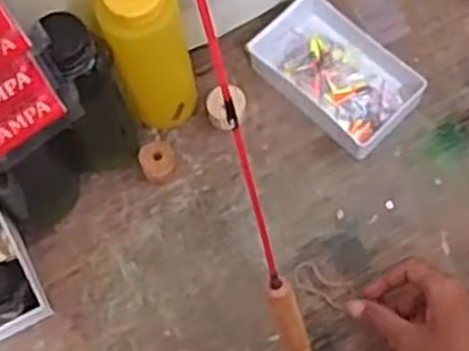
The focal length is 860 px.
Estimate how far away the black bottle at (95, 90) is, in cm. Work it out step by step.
Endpoints: (68, 12), (114, 168)
True span: about 12.7 cm
Span in the image = sqrt((114 - 68)^2 + (168 - 12)^2) = 163 px
Distance = focal length * true span / span in the image = 860 * 12.7 / 163 = 67.0 cm
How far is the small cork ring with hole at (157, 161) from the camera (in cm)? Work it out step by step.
Endpoints: (157, 138), (157, 183)
True span: about 3.9 cm
Span in the image = 183 - 138 = 45 px
Distance = focal length * true span / span in the image = 860 * 3.9 / 45 = 74.5 cm
